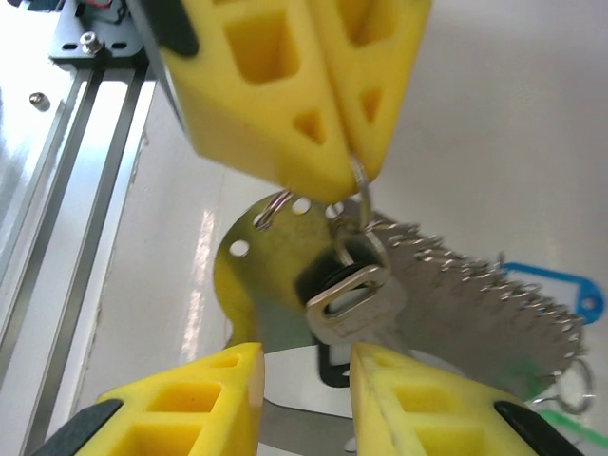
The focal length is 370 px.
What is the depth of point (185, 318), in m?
0.183
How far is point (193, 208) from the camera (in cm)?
20.5
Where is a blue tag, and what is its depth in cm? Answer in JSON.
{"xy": [577, 292], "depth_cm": 17.0}
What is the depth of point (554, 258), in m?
0.178
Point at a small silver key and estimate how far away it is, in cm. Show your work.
Position in the image: (378, 303)
Edge pixels: (314, 333), (398, 282)
Span in pixels = √((398 − 314)² + (333 − 282)²) = 98 px
Physical span ≈ 2.5 cm
Depth = focal length × physical span ÷ span in pixels = 370 × 2.5 ÷ 98 = 9.4 cm
